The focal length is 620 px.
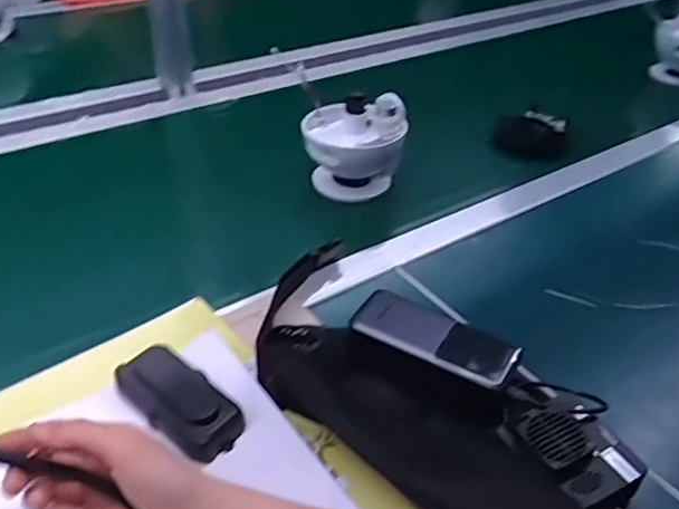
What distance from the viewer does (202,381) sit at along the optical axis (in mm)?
471

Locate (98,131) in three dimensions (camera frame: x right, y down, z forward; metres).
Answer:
(-0.314, -0.161, 0.823)

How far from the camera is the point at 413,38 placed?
1399 mm

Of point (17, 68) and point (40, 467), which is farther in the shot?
point (17, 68)

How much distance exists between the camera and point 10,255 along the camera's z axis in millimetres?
830

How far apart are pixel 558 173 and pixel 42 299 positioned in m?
0.72

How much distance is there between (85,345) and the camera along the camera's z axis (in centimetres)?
87.8

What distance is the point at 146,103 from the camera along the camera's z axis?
884mm

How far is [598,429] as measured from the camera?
435 mm

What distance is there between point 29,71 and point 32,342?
0.59m

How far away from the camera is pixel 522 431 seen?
1.381 feet

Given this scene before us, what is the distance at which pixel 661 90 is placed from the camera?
1.17 meters

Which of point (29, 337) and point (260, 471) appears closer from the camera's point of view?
point (260, 471)

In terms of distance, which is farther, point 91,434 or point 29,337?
point 29,337

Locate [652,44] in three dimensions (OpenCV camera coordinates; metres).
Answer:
(0.592, -0.397, 1.197)

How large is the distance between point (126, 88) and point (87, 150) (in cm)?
15.6

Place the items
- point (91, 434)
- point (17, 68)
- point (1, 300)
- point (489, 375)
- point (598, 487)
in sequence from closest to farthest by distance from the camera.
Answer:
point (91, 434) < point (598, 487) < point (489, 375) < point (1, 300) < point (17, 68)

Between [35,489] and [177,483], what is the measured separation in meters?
0.08

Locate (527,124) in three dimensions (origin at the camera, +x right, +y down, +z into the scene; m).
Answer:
(0.255, -0.176, 0.854)

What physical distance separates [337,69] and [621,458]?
1.27 m

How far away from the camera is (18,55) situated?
3.828 feet

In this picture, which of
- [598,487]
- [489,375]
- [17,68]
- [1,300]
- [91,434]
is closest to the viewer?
[91,434]

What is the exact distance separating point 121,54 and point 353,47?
0.52 m
